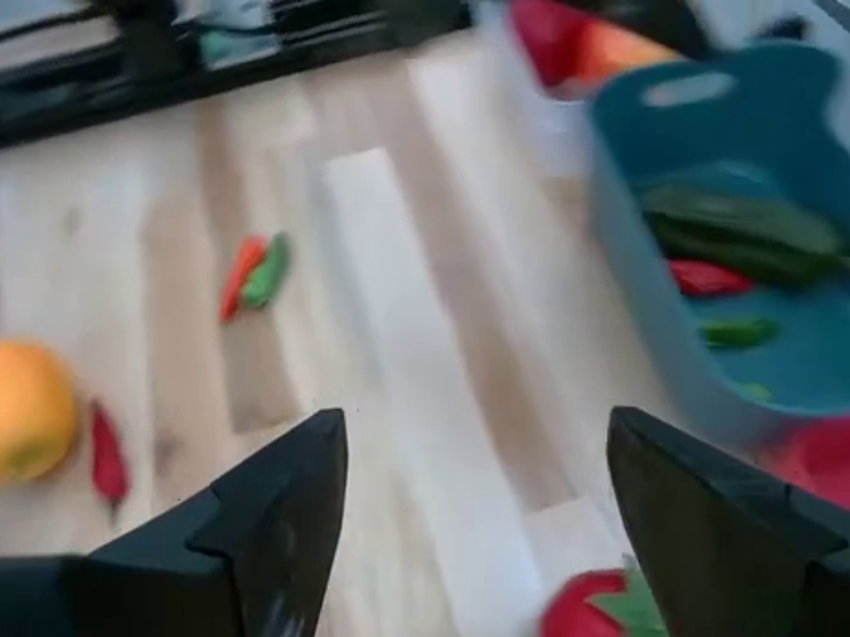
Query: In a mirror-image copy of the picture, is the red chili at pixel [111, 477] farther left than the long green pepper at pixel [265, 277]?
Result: No
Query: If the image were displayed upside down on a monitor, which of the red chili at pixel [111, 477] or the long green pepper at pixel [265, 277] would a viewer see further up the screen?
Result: The red chili
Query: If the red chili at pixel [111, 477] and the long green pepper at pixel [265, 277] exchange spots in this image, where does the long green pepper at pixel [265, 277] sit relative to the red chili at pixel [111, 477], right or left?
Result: Left
